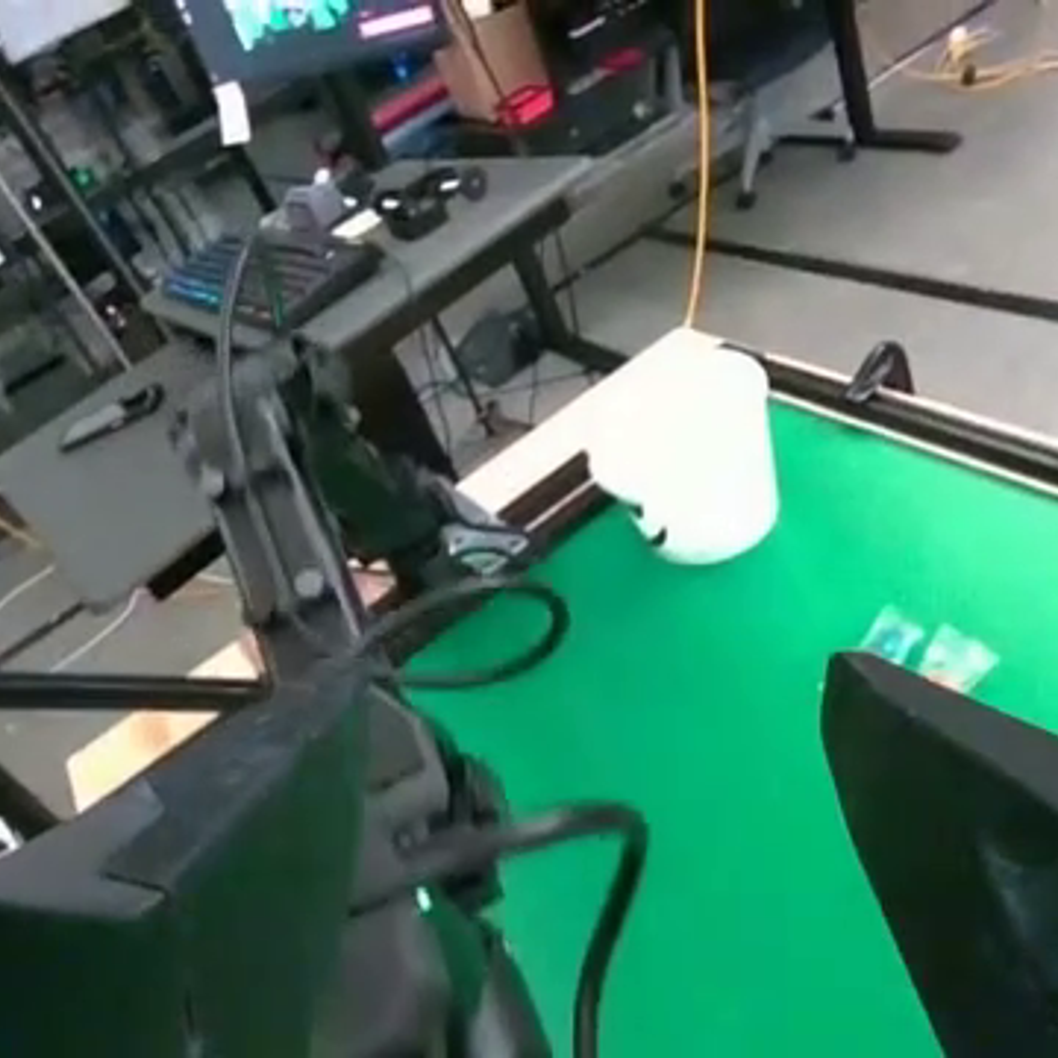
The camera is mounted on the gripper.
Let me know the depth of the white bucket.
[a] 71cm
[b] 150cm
[a]
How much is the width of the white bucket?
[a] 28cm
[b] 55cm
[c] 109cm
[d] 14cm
[d]
